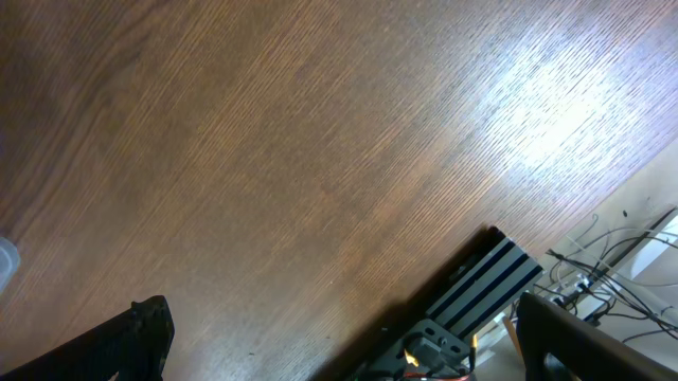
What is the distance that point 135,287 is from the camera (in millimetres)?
323

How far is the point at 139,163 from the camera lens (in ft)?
0.925

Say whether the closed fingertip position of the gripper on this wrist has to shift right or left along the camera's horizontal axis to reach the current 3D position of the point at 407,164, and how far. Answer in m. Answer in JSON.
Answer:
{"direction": "right", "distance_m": 0.061}

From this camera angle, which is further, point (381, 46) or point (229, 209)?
point (229, 209)

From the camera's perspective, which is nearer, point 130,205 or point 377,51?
point 377,51

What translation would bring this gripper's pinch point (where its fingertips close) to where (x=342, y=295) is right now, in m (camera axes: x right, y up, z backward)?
(0.007, -0.070, -0.242)

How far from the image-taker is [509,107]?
0.280m

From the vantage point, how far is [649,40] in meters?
0.267

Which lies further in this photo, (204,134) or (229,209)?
(229,209)

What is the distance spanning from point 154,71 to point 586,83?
341 millimetres

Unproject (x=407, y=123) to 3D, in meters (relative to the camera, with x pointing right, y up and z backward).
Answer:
(0.058, 0.054, -0.281)

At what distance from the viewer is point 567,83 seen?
0.275 m

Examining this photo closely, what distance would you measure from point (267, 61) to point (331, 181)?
0.353 feet

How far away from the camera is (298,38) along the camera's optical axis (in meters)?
0.255

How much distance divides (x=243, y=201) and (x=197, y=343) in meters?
0.167

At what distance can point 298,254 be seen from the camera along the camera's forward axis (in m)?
0.318

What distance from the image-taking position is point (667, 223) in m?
1.224

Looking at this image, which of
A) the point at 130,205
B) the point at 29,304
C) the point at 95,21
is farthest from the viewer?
the point at 29,304

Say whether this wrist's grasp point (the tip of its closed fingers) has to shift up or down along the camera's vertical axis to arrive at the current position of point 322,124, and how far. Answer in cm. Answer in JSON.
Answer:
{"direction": "up", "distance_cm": 8.7}

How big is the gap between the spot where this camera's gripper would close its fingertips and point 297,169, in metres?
0.204

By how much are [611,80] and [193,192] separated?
1.174 ft

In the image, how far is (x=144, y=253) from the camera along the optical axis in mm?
311

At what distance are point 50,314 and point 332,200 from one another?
0.972ft

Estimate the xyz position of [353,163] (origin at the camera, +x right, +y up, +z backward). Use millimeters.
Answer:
(15, 22, -290)

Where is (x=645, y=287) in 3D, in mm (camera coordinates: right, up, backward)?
(1131, -359, -1243)

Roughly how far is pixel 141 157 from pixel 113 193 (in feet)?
0.140

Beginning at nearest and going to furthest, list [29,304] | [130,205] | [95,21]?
[95,21] < [130,205] < [29,304]
